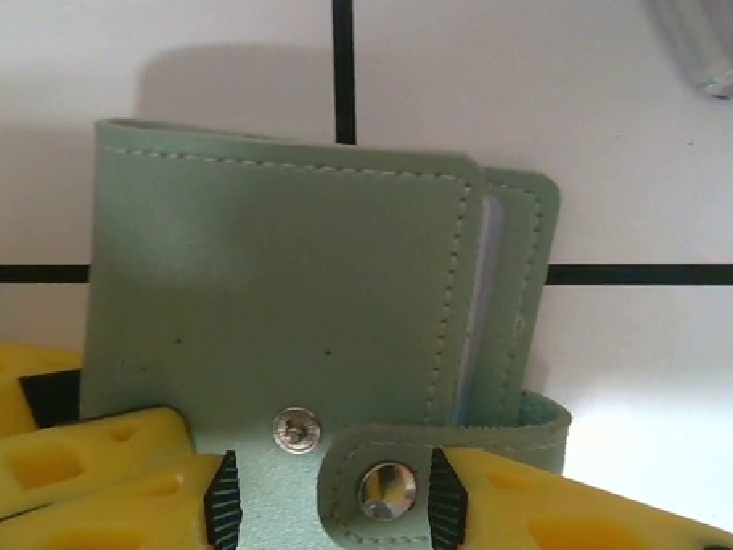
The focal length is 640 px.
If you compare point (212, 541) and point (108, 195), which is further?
point (108, 195)

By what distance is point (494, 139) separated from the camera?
116mm

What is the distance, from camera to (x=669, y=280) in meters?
0.12

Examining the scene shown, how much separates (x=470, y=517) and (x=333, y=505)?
0.04m

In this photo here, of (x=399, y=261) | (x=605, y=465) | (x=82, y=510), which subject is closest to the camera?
(x=82, y=510)

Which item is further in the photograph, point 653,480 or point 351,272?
point 653,480

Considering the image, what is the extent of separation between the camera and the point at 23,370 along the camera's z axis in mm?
116

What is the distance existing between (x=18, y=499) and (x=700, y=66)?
0.12 meters

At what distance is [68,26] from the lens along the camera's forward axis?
116 millimetres

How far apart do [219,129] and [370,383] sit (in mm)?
55

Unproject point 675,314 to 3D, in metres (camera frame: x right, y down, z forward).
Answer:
(0.057, 0.007, 0.121)

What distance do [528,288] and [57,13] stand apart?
0.331ft

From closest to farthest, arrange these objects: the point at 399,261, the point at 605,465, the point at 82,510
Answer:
1. the point at 82,510
2. the point at 399,261
3. the point at 605,465

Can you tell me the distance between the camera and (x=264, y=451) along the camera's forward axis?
0.369ft

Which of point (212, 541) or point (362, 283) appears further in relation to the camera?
point (362, 283)

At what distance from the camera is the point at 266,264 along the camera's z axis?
102 mm

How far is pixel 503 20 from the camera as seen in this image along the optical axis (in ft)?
0.36

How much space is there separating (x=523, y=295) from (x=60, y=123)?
94mm

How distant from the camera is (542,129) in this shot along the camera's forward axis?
0.12 m

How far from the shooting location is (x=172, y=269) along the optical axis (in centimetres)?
10.3

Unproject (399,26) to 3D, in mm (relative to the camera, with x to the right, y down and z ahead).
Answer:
(6, -44, 112)

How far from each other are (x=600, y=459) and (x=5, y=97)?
0.453 ft

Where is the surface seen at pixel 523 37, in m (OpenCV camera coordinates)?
(0.027, -0.041, 0.111)
